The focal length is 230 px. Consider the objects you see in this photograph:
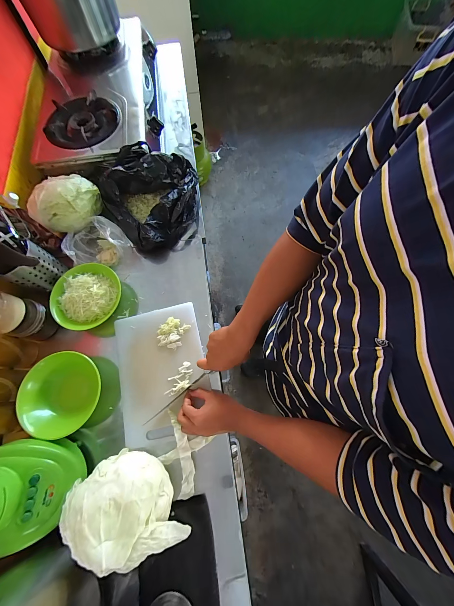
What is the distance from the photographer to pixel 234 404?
47.6cm

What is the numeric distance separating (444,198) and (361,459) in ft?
0.98

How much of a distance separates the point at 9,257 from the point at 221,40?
2.62 meters

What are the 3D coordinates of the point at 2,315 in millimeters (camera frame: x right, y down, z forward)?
(-482, 27, 485)

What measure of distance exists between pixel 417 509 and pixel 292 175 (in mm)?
1882

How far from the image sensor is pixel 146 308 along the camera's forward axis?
1.985ft

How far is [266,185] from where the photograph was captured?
5.460 feet

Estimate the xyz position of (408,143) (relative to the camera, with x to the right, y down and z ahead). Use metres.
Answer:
(0.159, -0.139, 0.197)

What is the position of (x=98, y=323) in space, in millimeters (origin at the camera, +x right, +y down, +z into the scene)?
(-318, 51, 557)

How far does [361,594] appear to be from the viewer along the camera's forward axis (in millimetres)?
974

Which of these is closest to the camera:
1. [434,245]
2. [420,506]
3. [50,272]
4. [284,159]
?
[434,245]

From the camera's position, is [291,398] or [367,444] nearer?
[367,444]

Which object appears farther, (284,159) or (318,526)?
(284,159)

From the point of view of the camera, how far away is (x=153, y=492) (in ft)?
1.34

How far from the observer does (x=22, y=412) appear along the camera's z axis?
1.489ft

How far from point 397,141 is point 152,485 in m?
0.61

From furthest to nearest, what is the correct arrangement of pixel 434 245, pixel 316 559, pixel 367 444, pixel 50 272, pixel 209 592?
pixel 316 559
pixel 50 272
pixel 209 592
pixel 367 444
pixel 434 245

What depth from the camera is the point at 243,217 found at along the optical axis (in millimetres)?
1582

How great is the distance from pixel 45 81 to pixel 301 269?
1.11 meters

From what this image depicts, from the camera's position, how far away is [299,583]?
3.283 ft

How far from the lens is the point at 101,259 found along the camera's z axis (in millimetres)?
620

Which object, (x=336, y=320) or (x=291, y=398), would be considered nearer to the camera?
(x=336, y=320)

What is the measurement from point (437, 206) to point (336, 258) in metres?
0.10
